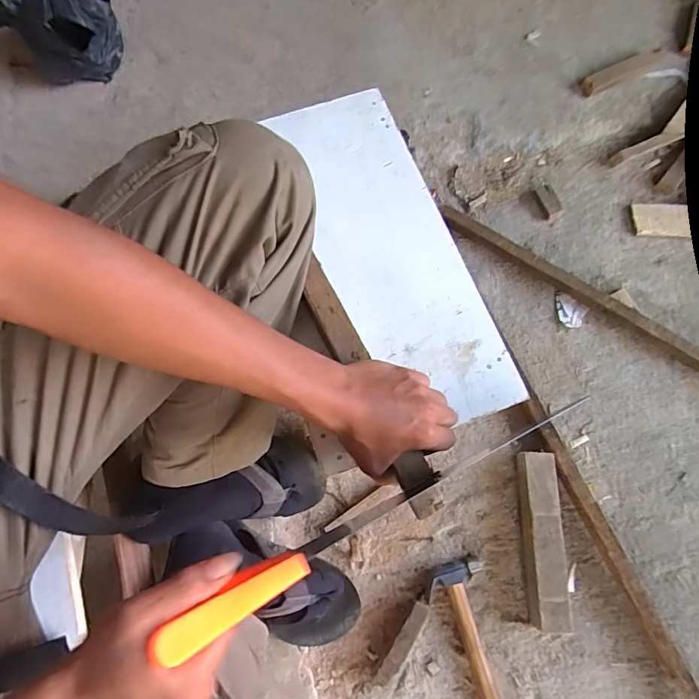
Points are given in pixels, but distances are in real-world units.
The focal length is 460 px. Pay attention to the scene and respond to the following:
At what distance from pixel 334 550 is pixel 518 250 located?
56.9 cm

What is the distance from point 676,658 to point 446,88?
38.99 inches

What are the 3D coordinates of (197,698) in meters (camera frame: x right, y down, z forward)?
(-0.090, 0.207, 0.271)

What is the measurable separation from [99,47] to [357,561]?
38.03 inches

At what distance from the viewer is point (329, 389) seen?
1.206 feet

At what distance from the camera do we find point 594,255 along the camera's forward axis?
82.3cm

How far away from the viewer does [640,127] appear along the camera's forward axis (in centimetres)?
88.0

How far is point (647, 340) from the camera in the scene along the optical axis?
0.771m

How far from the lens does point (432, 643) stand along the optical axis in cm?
64.5

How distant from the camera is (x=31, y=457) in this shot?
1.167 feet

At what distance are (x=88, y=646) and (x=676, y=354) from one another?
861mm

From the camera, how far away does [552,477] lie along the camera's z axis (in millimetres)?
663

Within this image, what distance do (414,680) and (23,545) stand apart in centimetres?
53.0

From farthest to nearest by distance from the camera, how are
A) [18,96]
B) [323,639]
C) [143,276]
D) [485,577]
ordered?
[18,96], [485,577], [323,639], [143,276]

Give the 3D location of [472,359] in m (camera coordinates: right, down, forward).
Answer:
(0.130, 0.011, 0.485)

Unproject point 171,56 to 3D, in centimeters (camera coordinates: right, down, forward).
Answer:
(-35.2, -58.0, 90.6)

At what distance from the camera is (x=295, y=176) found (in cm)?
34.8

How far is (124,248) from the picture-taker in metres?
0.259

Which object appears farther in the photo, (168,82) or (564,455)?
(168,82)

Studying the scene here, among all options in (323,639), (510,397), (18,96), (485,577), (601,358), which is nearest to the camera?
(510,397)

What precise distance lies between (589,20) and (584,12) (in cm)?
2.8

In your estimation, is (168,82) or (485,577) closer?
(485,577)

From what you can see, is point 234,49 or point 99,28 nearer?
point 99,28
